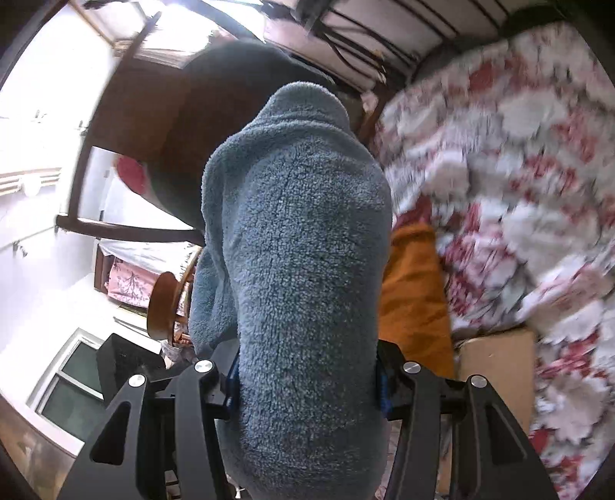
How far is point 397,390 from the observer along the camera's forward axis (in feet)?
0.241

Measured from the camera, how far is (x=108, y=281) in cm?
189.9

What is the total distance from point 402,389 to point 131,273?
8.775ft

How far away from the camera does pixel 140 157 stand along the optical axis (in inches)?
12.41

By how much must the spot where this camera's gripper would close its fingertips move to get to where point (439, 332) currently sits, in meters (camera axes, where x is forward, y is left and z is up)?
(0.074, -0.128, -0.033)

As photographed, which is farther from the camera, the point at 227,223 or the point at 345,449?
the point at 227,223

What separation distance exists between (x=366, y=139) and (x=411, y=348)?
0.455m

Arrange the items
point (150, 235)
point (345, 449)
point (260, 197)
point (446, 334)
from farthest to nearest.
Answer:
point (150, 235)
point (446, 334)
point (260, 197)
point (345, 449)

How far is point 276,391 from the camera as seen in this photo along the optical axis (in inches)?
2.85

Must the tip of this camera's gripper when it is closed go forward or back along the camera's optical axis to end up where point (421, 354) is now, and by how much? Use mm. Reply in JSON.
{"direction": "forward", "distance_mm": 66}

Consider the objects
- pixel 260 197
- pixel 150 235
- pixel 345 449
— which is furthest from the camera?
pixel 150 235

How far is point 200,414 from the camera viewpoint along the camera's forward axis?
0.191 feet

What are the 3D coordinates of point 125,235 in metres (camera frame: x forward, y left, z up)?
(0.396, 0.396, 0.056)

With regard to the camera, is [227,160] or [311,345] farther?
[227,160]

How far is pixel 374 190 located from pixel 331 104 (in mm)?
59

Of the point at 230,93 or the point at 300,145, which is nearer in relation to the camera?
the point at 300,145

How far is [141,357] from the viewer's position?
0.554 feet

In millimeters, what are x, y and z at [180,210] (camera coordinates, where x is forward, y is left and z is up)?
(440, 272, 109)

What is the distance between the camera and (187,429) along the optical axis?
0.165 ft

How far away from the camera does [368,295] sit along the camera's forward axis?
88mm

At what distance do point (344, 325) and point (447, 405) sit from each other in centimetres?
5.1

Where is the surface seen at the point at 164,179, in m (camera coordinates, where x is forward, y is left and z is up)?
(0.380, 0.283, 0.161)

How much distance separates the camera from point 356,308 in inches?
3.29

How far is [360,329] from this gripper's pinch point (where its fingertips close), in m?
0.051

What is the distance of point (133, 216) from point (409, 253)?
2.027 m

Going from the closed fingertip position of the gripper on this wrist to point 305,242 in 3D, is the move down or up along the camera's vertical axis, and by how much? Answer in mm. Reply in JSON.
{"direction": "up", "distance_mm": 44}

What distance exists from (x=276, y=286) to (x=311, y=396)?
41mm
